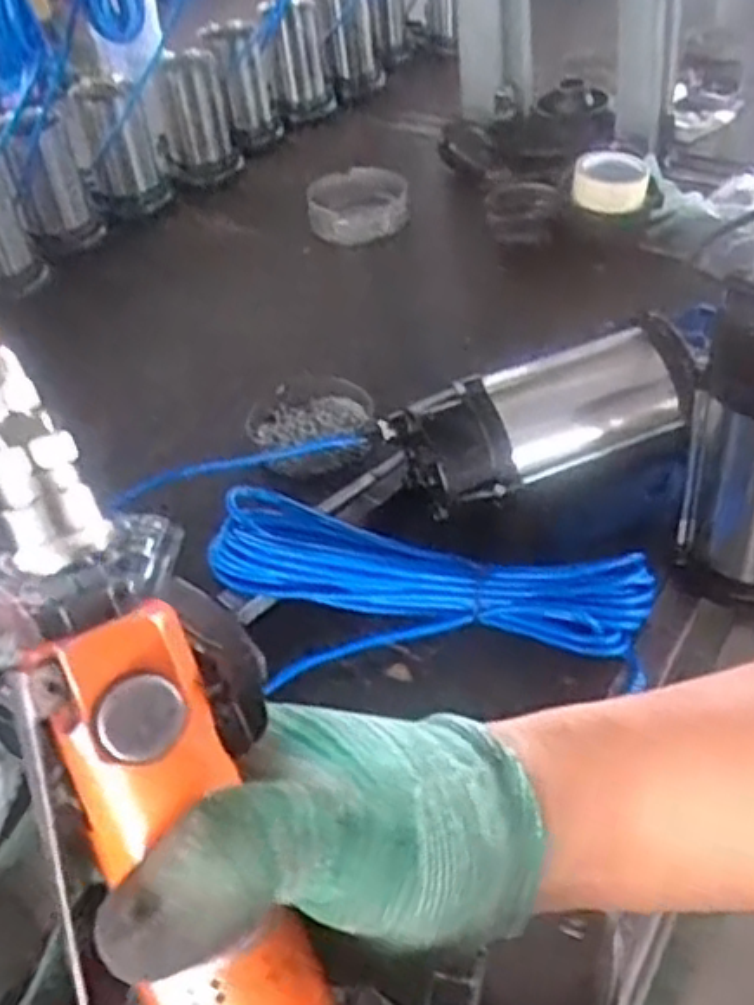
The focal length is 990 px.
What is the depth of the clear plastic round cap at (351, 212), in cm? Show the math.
Endpoints: (307, 207), (408, 207)
Actual size ≈ 14.2 cm
Size in pixels = 408 - 307 = 101 px
Distance from the camera = focal length · actual size / size in pixels = 990 · 14.2 / 101 = 139.2 cm
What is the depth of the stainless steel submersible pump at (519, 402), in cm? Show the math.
Endpoints: (405, 471), (697, 363)
Actual size ≈ 27.6 cm
Size in pixels = √((697 - 405)² + (471 - 363)²) = 311 px
Distance from the camera = focal length · actual size / size in pixels = 990 · 27.6 / 311 = 87.9 cm
